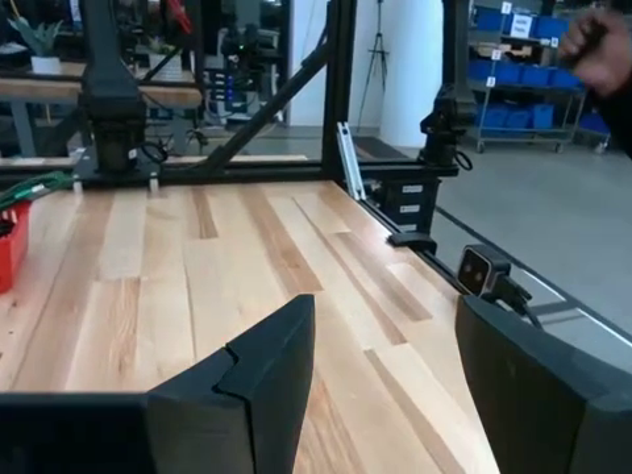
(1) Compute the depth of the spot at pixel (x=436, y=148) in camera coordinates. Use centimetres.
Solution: 86.4 cm.
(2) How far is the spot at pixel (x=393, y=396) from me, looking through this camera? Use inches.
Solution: 12.4 in.
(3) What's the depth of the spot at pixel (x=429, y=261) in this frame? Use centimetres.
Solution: 52.0 cm.
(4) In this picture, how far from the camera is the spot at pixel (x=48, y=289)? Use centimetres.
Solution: 42.8 cm.
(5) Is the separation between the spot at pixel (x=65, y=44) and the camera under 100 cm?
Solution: Nope.
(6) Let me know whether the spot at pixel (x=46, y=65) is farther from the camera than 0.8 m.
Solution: Yep.
